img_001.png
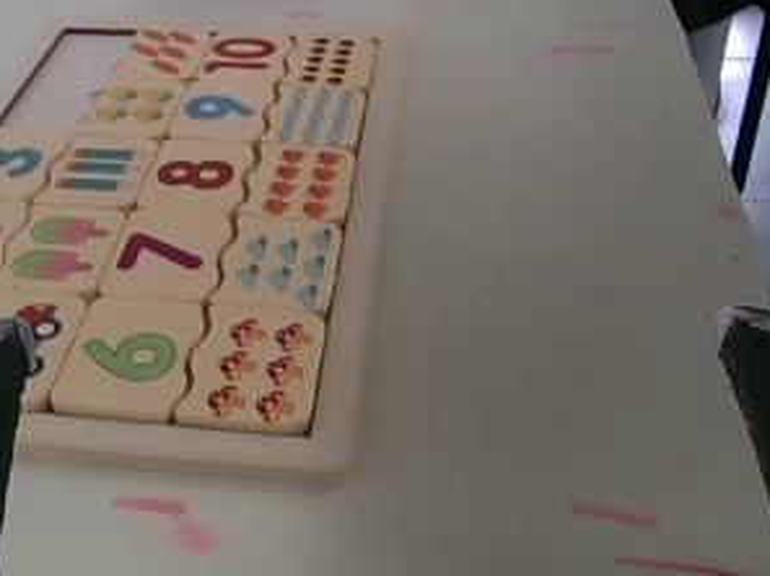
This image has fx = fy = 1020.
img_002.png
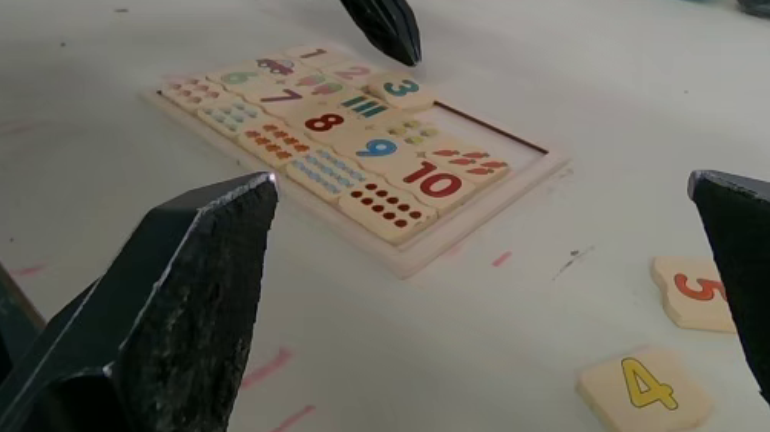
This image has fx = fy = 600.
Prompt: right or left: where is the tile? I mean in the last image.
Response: right

